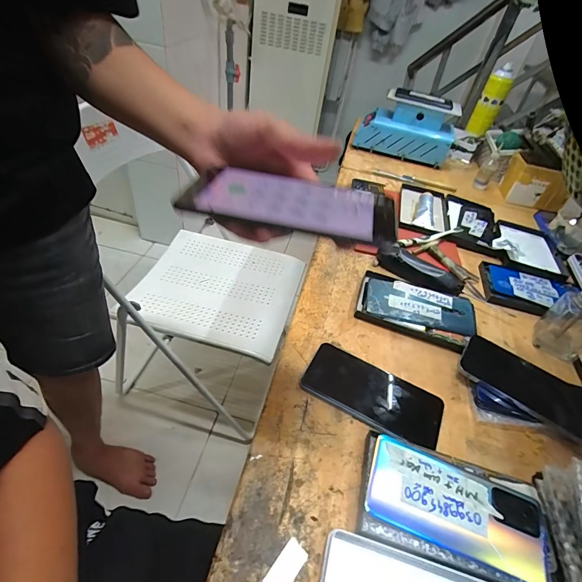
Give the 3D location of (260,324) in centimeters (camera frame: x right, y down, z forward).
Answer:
(-7.3, 7.9, 83.5)

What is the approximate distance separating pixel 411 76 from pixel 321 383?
1288 mm

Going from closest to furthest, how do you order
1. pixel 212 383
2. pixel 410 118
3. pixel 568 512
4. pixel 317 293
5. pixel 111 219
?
pixel 568 512, pixel 317 293, pixel 410 118, pixel 212 383, pixel 111 219

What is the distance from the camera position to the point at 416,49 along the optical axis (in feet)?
5.13

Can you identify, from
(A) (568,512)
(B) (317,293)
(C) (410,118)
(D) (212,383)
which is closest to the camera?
(A) (568,512)

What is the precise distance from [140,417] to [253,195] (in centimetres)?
100.5

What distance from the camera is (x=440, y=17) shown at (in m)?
1.43

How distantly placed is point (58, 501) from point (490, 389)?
0.46 m

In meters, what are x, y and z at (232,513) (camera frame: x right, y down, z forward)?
(-0.053, 0.202, 0.319)

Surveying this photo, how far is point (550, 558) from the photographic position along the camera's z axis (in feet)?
1.00

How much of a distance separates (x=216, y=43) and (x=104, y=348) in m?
1.06

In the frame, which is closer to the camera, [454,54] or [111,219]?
[454,54]

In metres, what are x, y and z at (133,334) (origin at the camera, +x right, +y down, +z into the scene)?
(-0.511, 0.142, 1.138)

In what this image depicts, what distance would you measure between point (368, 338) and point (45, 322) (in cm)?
46.6

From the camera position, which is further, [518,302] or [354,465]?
[518,302]

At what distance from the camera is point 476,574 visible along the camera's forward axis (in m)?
0.30

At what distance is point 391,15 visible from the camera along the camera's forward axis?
1.45 meters

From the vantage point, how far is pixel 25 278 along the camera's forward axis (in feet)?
1.44

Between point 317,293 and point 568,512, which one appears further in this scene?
point 317,293

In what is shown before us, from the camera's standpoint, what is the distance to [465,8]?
1370 millimetres

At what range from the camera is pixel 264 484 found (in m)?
0.34

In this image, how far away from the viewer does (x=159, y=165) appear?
4.022ft
